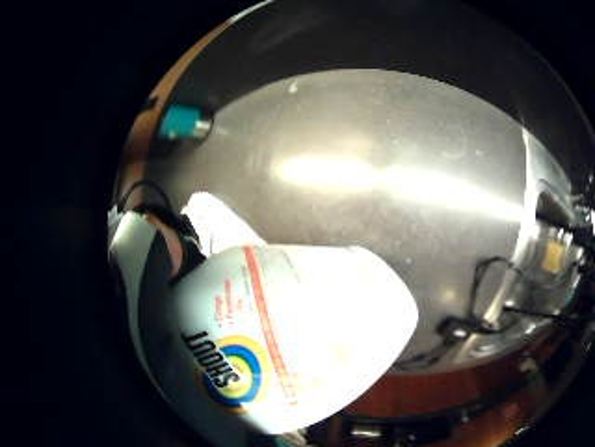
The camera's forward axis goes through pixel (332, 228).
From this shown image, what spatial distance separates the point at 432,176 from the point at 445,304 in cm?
21.2

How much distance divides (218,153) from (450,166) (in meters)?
0.495

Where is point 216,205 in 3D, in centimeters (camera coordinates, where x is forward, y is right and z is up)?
(27.0, -27.7, 5.4)

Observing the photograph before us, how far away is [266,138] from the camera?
223 mm

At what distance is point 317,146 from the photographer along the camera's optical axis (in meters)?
0.201

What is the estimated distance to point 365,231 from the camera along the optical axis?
20.3cm

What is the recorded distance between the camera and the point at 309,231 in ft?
0.753

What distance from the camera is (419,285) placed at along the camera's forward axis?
190 mm

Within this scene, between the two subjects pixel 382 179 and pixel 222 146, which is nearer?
pixel 382 179

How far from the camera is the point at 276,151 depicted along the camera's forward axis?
222 millimetres

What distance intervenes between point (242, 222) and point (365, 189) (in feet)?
0.813

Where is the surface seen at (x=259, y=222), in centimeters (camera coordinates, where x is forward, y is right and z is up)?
(25.9, -14.5, 1.2)

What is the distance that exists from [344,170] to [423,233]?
14.5 cm

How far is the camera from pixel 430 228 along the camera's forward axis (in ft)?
0.573

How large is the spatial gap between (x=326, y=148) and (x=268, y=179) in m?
0.119

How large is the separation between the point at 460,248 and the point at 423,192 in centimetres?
10.5

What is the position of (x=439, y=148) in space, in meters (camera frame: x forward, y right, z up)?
(0.151, 0.154, 0.116)

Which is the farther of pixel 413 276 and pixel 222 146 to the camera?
pixel 222 146

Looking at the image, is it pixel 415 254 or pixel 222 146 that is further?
pixel 222 146

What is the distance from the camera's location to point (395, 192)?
182 millimetres

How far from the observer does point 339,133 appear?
0.188 meters
